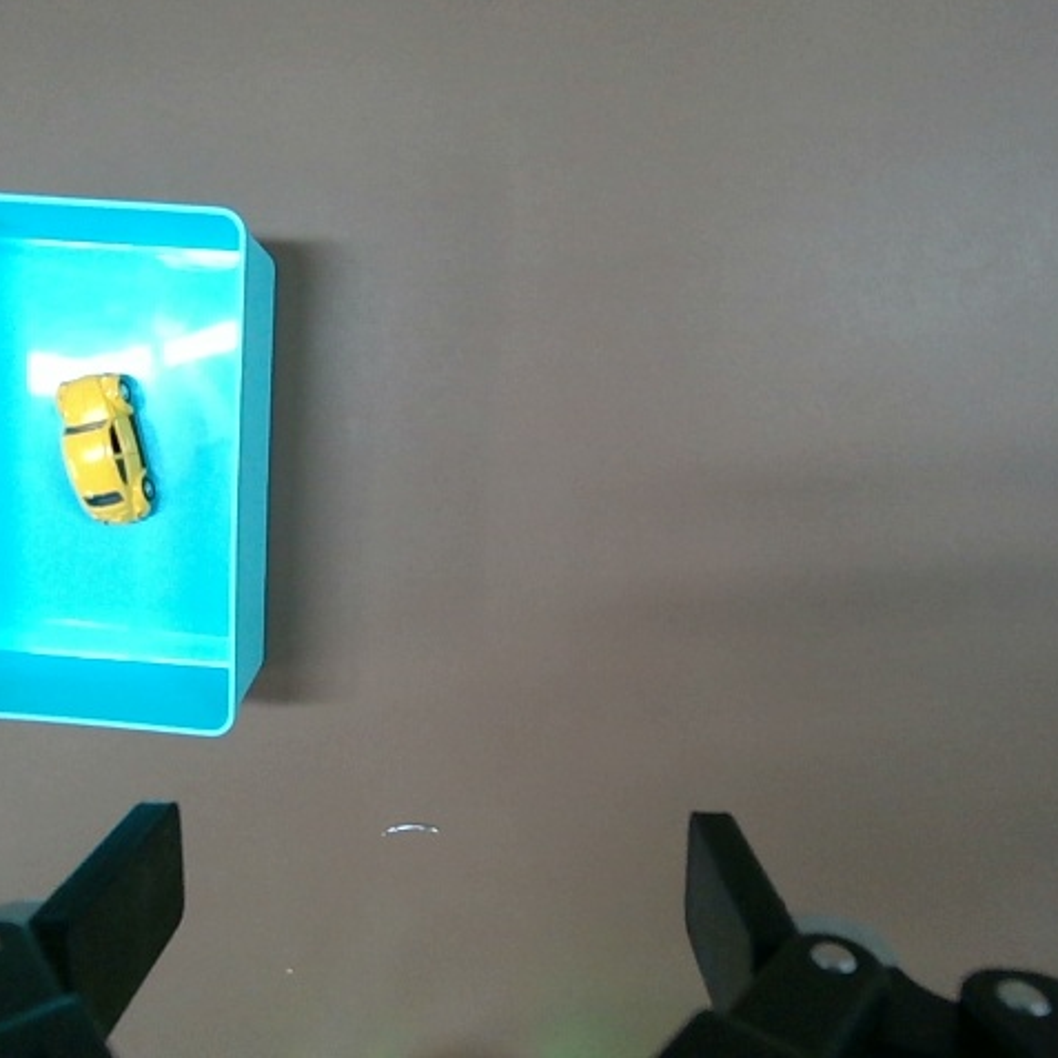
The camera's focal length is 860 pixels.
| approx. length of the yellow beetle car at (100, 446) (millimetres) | 101 |
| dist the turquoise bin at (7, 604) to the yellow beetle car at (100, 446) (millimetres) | 158 |
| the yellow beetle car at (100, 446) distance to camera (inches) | 22.8 |
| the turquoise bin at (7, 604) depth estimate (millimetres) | 636 |
